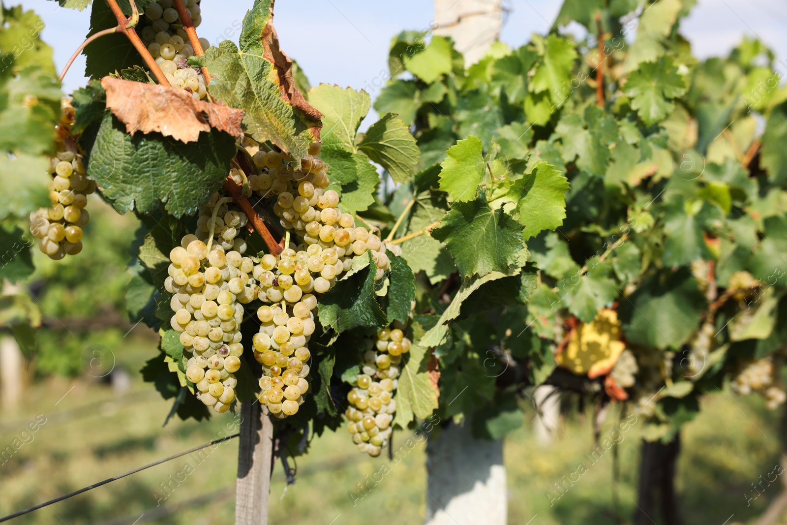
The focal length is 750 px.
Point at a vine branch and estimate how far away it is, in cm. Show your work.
Location: (600, 63)
Edges: (600, 13), (600, 106)
Span in pixels = 106 - 13 = 93 px
Actual span ≈ 13.9 cm
Depth = focal length × actual span / span in pixels = 750 × 13.9 / 93 = 112.1 cm
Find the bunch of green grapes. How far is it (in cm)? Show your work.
Location: (208, 316)
Edges: (195, 235), (218, 412)
Span in pixels = √((218 - 195)² + (412 - 235)²) = 178 px
Actual span ≈ 14.0 cm
Depth = focal length × actual span / span in pixels = 750 × 14.0 / 178 = 59.0 cm
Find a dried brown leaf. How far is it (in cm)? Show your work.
Location: (167, 111)
Edges: (107, 97), (242, 130)
Span in pixels = √((242 - 107)² + (130 - 97)²) = 139 px
Actual span ≈ 10.0 cm
Depth = focal length × actual span / span in pixels = 750 × 10.0 / 139 = 54.0 cm
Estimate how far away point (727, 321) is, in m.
1.198
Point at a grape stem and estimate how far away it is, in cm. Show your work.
Location: (252, 216)
Edges: (227, 177), (279, 253)
Span in pixels = √((279 - 227)² + (253 - 177)²) = 92 px
Actual span ≈ 7.6 cm
Depth = focal length × actual span / span in pixels = 750 × 7.6 / 92 = 62.0 cm
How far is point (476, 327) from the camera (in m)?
0.893
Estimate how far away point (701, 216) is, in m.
0.998
